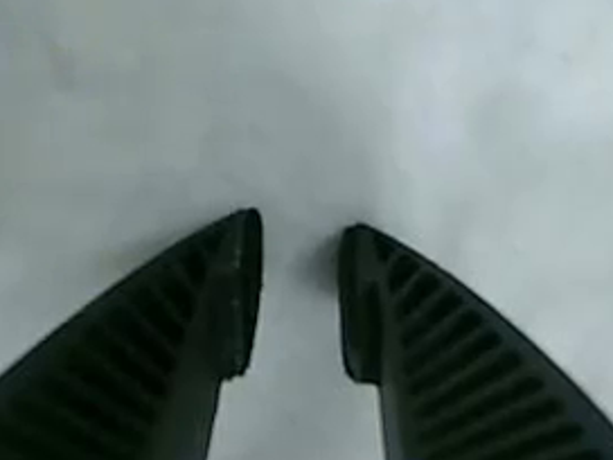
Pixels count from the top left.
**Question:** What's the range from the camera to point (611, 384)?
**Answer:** 142 millimetres.

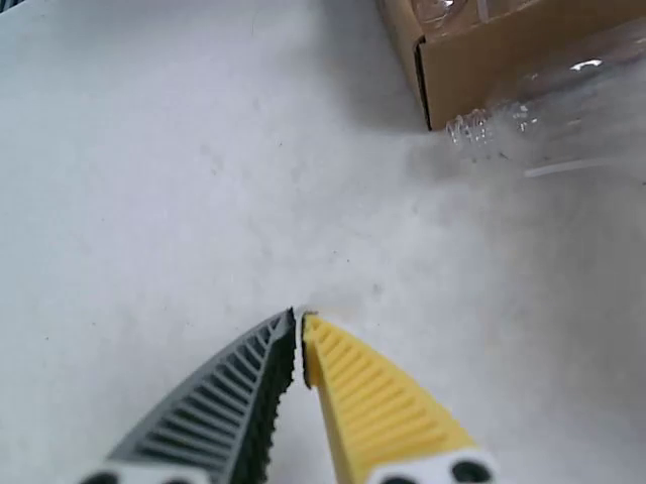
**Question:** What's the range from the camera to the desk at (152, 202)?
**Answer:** 220 millimetres.

